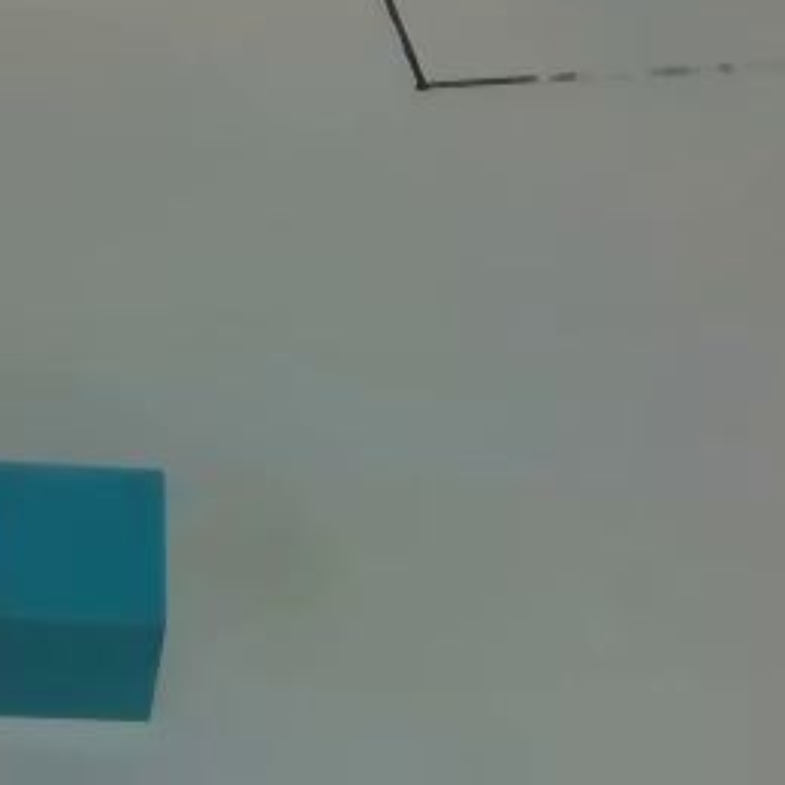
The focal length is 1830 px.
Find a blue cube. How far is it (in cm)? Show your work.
Position in the image: (70, 538)
Endpoints: (66, 718), (74, 467)
Size in pixels = √((74 - 66)² + (718 - 467)²) = 251 px
Real size ≈ 5.3 cm
Distance from the camera = focal length · real size / size in pixels = 1830 · 5.3 / 251 = 38.6 cm
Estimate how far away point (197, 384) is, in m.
0.45
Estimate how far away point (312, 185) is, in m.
0.50
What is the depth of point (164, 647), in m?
0.37
